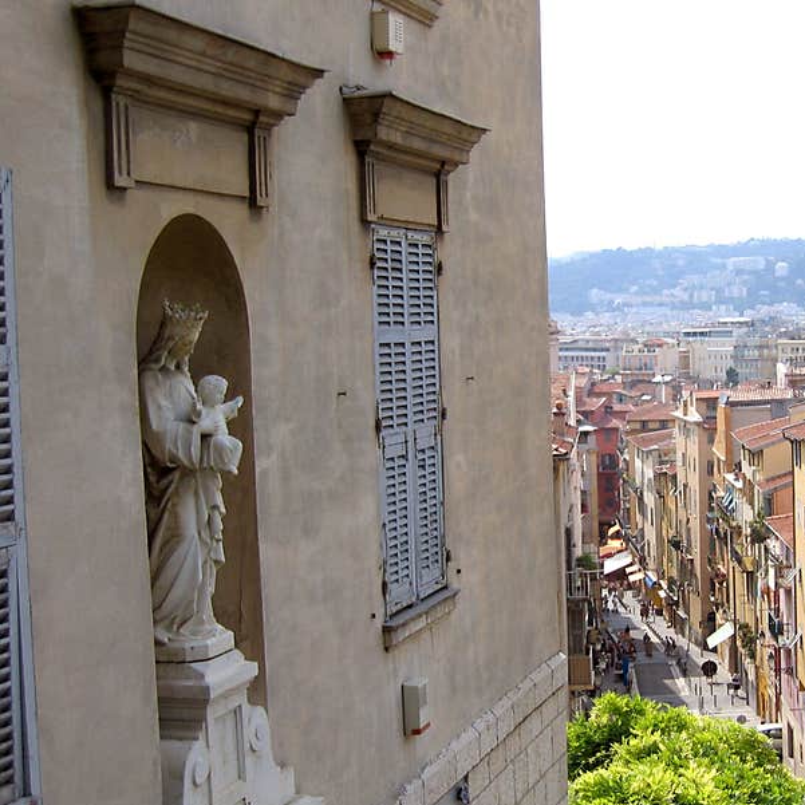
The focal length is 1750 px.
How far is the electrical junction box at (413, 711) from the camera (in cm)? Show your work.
Endpoints: (413, 680), (417, 736)
True size ≈ 31.7 cm
Size in pixels = √((417 − 413)² + (736 − 680)²) = 56 px
Depth = focal length × true size / size in pixels = 1750 × 31.7 / 56 = 990.6 cm
